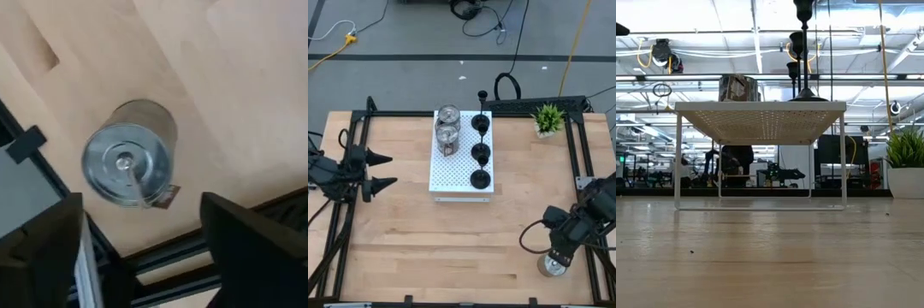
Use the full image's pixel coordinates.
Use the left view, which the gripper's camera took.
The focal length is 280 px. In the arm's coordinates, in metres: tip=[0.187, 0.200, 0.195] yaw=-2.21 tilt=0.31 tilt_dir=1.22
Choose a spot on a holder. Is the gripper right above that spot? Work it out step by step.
Holder: at (127, 167)
Going straight down, the gripper lands at: (182, 94)
Error right in the picture ≈ -0.030 m
Error up in the picture ≈ -0.038 m
Picture right, in the arm's axes = (cos(yaw), sin(yaw)) = (cos(-2.21), sin(-2.21)) = (-0.597, -0.803)
Picture up, in the arm's axes = (-sin(yaw), cos(yaw)) = (0.803, -0.597)
Move = error right * picture right + error up * picture up = -0.030 * (-0.597, -0.803) + (-0.038) * (0.803, -0.597) = (-0.013, 0.047) m
New position = tip + move = (0.187, 0.200) + (-0.013, 0.047) = (0.174, 0.247) m
Distance to move = sqrt((-0.013)^2 + 0.047^2) = 0.049 m
Lined up (within 0.02 m)? 0.049 >= 0.02, so no
